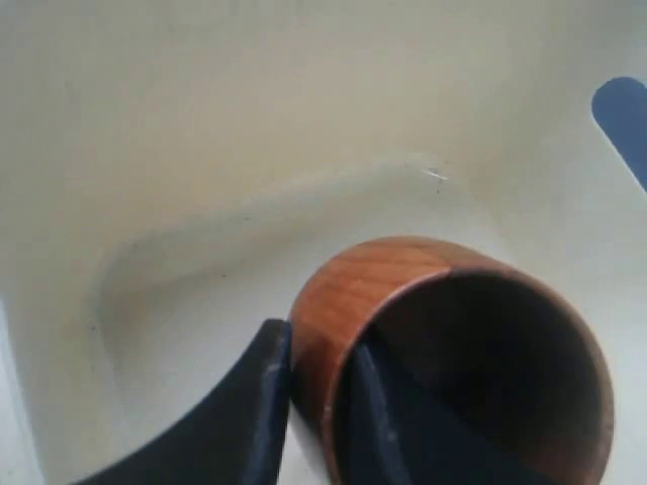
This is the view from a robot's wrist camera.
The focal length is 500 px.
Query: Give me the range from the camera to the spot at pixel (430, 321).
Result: 13cm
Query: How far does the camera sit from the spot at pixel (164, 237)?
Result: 25cm
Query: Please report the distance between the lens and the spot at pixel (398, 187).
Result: 30cm
